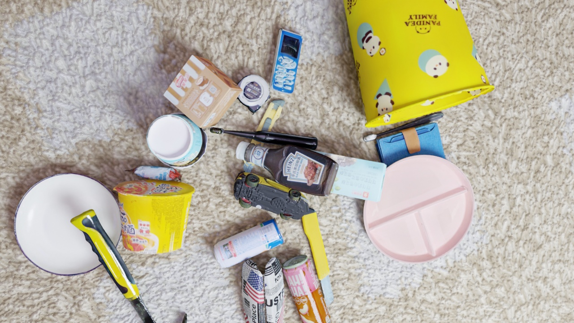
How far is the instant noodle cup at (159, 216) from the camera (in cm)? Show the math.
Edges: (113, 189), (194, 189)
Actual span across the view: about 14.9 cm
Apparent span = 194 - 113 = 81 px
Focal length: about 410 px
Depth = focal length * actual span / apparent span = 410 * 14.9 / 81 = 75.4 cm
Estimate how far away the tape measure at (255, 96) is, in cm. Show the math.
Edges: (240, 80), (265, 102)
Actual span across the view: about 6.5 cm
Apparent span = sqrt((265 - 240)^2 + (102 - 80)^2) = 33 px
Depth = focal length * actual span / apparent span = 410 * 6.5 / 33 = 80.8 cm
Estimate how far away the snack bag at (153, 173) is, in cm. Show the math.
Edges: (125, 170), (181, 176)
Actual span across the view: about 10.8 cm
Apparent span = sqrt((181 - 125)^2 + (176 - 170)^2) = 56 px
Depth = focal length * actual span / apparent span = 410 * 10.8 / 56 = 79.1 cm
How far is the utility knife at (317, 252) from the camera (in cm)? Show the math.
Edges: (308, 213), (329, 305)
Actual span across the view: about 19.1 cm
Apparent span = sqrt((329 - 308)^2 + (305 - 213)^2) = 94 px
Depth = focal length * actual span / apparent span = 410 * 19.1 / 94 = 83.3 cm
